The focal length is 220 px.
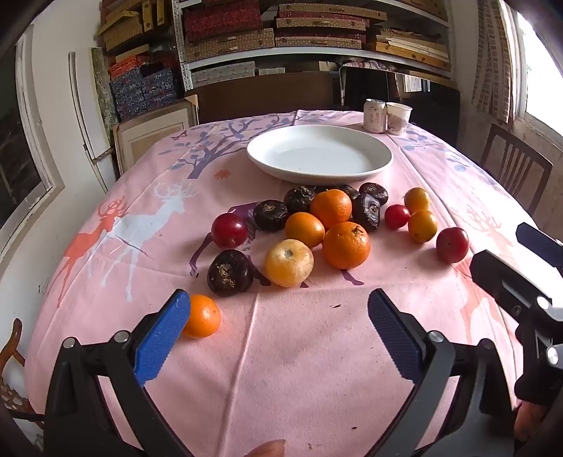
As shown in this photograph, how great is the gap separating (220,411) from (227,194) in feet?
0.914

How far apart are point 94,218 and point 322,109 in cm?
128.8

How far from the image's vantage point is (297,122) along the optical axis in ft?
1.880

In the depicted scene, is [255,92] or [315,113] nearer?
[315,113]

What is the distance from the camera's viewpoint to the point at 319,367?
0.130 m

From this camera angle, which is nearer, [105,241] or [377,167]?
[105,241]

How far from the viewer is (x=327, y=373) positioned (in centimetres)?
12.5

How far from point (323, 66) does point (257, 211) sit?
1.323 metres

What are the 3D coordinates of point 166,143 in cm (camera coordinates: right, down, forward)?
(-35.5, -27.9, 58.1)

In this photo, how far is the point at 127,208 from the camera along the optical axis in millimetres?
308

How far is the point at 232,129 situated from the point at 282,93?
757mm

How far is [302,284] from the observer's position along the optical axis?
19.2 centimetres

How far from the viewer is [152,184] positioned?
1.196 ft

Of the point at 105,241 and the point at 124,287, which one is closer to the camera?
the point at 124,287

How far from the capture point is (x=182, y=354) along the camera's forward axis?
143 mm

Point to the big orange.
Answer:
(347, 244)

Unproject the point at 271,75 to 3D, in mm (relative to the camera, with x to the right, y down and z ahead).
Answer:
(-42, -919, 1039)

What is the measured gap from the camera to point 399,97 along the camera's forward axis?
203.0 centimetres
